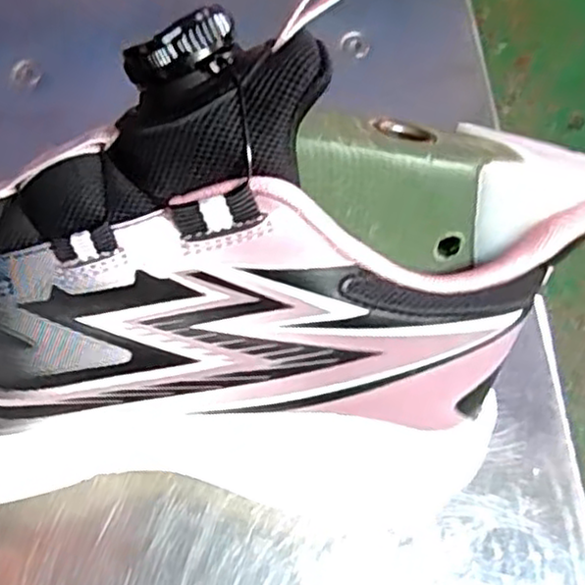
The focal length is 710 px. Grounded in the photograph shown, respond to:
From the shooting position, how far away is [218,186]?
170 millimetres

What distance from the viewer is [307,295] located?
0.185 meters

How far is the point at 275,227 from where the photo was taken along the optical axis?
0.175m

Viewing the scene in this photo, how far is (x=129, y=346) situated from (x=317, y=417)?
6.1 cm

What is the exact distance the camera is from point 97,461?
20.9 cm

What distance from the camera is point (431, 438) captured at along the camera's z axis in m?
0.223

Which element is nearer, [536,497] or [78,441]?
[78,441]

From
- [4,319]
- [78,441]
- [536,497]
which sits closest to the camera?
[4,319]

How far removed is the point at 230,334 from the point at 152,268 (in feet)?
0.090

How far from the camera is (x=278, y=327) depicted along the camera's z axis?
0.617 feet

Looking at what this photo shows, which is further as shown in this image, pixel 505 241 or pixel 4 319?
pixel 505 241

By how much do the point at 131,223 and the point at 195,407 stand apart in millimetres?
59

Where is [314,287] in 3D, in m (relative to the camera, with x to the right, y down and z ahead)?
(0.004, 0.000, 0.185)

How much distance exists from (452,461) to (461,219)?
0.081 meters

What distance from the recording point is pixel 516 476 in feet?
0.962

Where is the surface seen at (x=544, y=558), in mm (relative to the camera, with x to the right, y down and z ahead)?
(93, 104, 284)

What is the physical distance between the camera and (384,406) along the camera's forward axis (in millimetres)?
210

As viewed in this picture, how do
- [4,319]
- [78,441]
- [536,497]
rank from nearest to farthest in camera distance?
[4,319], [78,441], [536,497]

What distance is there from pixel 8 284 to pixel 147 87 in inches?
2.35

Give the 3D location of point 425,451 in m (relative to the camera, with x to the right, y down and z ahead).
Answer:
(0.039, 0.050, 0.225)

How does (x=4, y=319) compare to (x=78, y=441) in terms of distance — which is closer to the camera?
(x=4, y=319)

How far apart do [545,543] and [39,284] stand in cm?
22.0

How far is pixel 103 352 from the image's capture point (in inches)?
7.09
